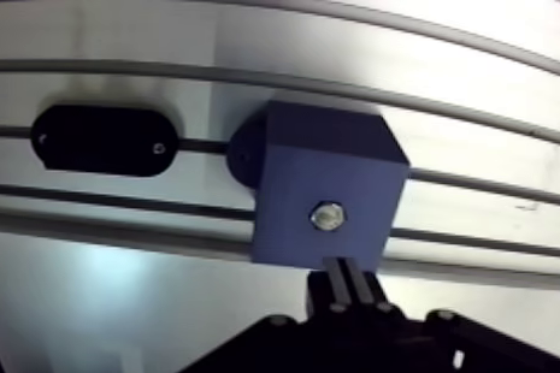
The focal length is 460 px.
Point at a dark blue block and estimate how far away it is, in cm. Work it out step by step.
Pixel: (335, 163)
Endpoints: (261, 181), (399, 199)
Apparent size = √((399 - 261)² + (199 - 181)²) = 139 px
True size ≈ 7.4 cm
Depth = focal length × true size / apparent size = 460 × 7.4 / 139 = 24.5 cm
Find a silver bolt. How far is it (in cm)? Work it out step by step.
Pixel: (329, 212)
Endpoints: (311, 216), (345, 216)
Apparent size = 345 - 311 = 34 px
True size ≈ 1.8 cm
Depth = focal length × true size / apparent size = 460 × 1.8 / 34 = 24.4 cm
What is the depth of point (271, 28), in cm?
25.3
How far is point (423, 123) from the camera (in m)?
0.28
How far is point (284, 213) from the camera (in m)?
0.24
